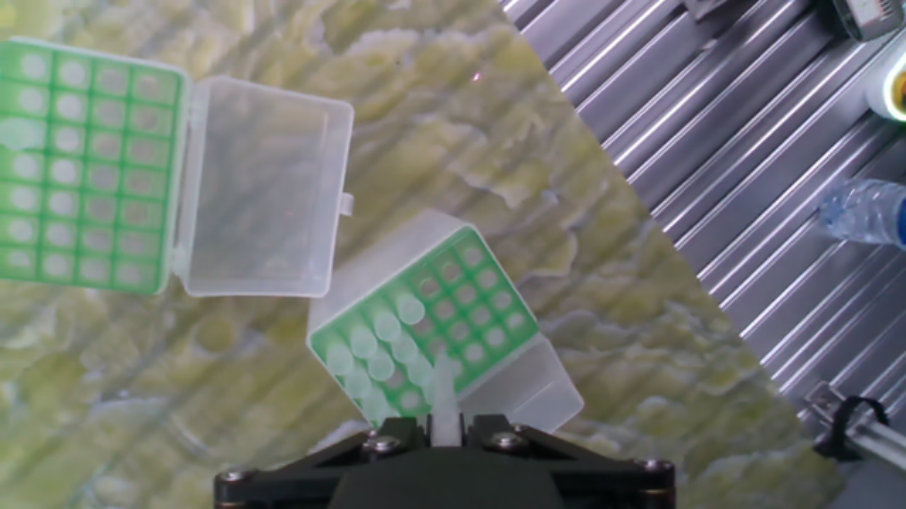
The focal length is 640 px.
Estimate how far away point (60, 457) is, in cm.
48.7
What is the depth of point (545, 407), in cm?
48.3
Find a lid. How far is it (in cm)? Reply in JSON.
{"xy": [265, 202], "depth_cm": 42.7}
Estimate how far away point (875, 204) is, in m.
0.554
